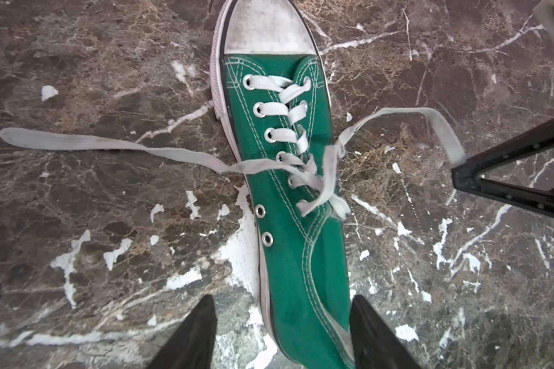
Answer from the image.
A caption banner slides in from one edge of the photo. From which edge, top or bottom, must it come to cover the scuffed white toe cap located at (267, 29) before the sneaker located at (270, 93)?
Top
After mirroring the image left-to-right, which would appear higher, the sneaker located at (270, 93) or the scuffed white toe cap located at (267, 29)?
The scuffed white toe cap
